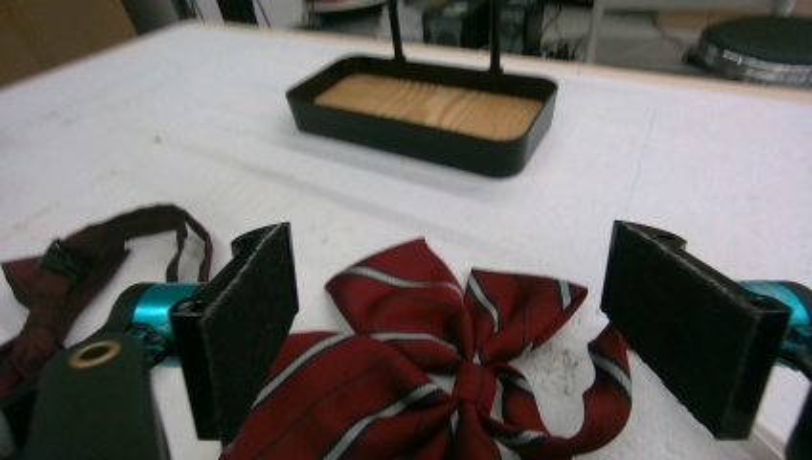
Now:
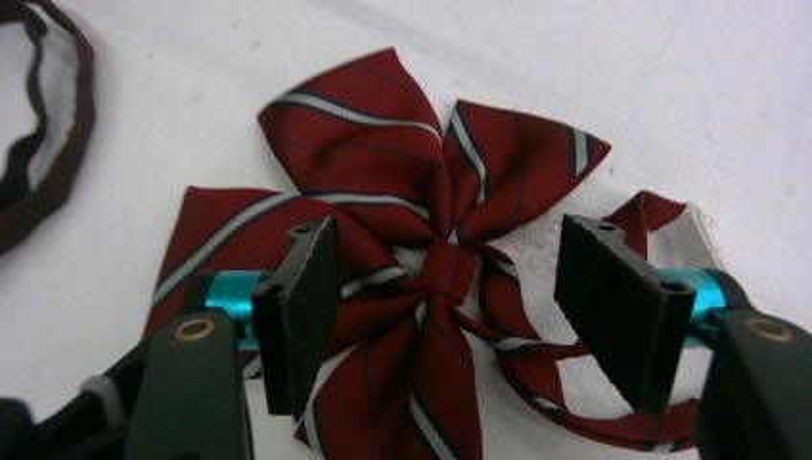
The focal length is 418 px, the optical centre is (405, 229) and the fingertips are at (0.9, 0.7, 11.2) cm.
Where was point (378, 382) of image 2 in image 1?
out of view
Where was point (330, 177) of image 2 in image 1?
[379, 321]
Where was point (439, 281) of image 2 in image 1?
[468, 391]
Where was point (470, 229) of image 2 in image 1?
[489, 352]
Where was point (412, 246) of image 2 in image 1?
[445, 370]
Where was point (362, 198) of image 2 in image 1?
[404, 335]
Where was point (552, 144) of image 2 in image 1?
[544, 292]
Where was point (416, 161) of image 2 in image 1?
[443, 308]
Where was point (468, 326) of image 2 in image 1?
[494, 428]
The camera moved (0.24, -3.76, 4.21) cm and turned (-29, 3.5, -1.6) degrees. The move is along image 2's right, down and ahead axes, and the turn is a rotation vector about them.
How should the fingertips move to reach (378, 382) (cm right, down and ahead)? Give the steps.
Match in image 1: out of view, so can't triangulate
Depth by eye ≈ 12.4 cm
Right of the camera = (x − centre x) × depth / focal length = (378 − 405) × 12.4 / 418 = -0.8 cm
Down from the camera = (y − centre y) × depth / focal length = (382 − 229) × 12.4 / 418 = 4.5 cm
From the fingertips = (right, down, depth) − fingertips = (-0.8, 4.5, 12.4) − (0.9, 0.7, 11.2) = (-1.7, 3.8, 1.2) cm
Between the fingers? no
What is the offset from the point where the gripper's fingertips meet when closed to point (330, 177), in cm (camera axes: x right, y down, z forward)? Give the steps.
Match in image 1: (379, 321)
Lens distortion: small
With the camera's turn undone = (379, 321) rotated by (29, -3.5, 1.6) degrees = (352, 103)
Disparity in y = 103 − 177 = -74 px
Pixels from centre = 103 − 229 = -126 px
Depth = (focal length × move down − pixels from centre × move ahead) / disparity = (418 × (-3.76) − (-126) × 4.21) / (-74) = (-1571.68 − (-530.46)) / (-74) = -1041.22 / (-74) = 14.1 cm
Right of the camera = (x − centre x) × depth / focal length = (330 − 405) × 14.1 / 418 = -2.5 cm
Down from the camera = (y − centre y) × depth / focal length = (177 − 229) × 14.1 / 418 = -1.8 cm
From the fingertips = (right, down, depth) − fingertips = (-2.5, -1.8, 14.1) − (0.9, 0.7, 11.2) = (-3.4, -2.5, 2.9) cm
Between the fingers? no
